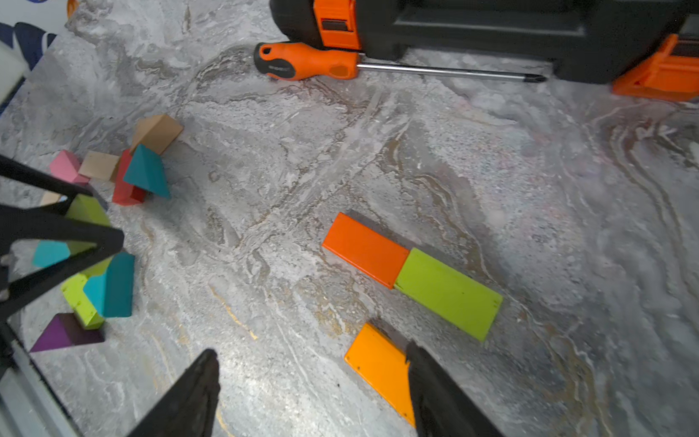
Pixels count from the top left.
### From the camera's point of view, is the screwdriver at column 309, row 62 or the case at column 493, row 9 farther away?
the screwdriver

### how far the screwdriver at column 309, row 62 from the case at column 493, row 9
0.153 metres

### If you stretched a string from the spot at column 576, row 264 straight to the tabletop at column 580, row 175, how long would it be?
0.059 metres

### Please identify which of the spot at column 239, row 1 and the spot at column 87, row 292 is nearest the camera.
the spot at column 87, row 292

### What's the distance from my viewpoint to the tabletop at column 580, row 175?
0.218 metres

